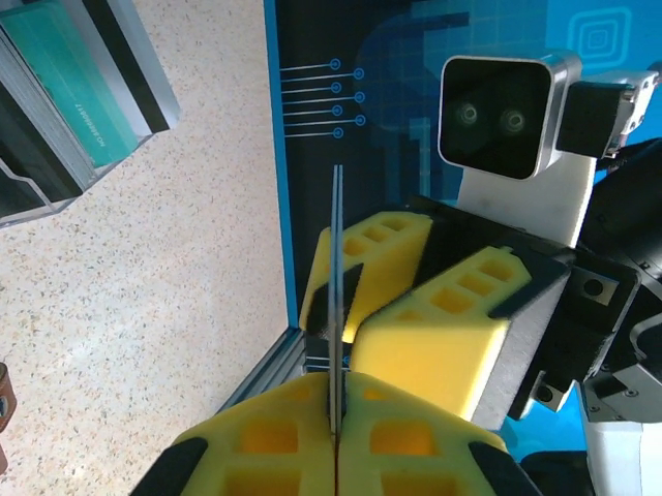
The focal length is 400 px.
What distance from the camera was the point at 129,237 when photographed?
0.34 metres

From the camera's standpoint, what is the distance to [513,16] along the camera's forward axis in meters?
0.59

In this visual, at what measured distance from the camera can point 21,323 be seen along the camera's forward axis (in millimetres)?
253

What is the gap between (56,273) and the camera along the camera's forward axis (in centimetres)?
27.6

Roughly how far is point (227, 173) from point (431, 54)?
37.9 cm

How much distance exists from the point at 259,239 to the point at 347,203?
0.637 feet

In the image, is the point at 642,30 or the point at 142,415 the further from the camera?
the point at 642,30

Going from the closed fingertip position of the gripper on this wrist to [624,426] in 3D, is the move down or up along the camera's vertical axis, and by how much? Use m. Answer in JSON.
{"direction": "down", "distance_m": 0.089}

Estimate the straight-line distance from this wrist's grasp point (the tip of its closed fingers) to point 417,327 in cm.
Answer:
2.7

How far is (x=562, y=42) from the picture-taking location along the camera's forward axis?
1.915 feet

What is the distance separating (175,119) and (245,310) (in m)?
0.33

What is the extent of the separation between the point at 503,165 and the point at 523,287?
2.21 inches

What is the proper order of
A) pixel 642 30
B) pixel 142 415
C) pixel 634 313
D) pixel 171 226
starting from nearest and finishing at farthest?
pixel 634 313 → pixel 142 415 → pixel 171 226 → pixel 642 30

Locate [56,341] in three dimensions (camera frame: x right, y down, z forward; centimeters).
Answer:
(-19.1, 6.5, 27.7)

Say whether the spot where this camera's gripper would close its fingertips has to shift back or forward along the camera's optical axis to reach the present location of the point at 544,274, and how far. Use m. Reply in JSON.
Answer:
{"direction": "forward", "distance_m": 0.030}

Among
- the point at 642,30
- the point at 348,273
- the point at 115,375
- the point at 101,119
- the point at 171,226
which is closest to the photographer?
the point at 348,273

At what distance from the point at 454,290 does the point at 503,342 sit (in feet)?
0.06

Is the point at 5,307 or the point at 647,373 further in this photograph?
the point at 5,307

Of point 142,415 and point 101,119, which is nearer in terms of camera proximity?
point 101,119

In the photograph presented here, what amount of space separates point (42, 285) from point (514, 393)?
28.8 cm

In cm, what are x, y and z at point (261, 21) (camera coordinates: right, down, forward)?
(-10.4, -33.8, 59.5)

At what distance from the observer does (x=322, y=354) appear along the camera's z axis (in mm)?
797

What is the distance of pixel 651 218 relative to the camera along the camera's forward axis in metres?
0.18

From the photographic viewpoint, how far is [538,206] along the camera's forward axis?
0.16 metres

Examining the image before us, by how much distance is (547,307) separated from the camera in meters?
0.12

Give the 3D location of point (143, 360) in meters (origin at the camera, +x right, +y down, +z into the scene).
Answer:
(-0.169, 0.102, 0.360)

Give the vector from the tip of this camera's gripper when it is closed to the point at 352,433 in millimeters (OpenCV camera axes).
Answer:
(2, -5, -29)
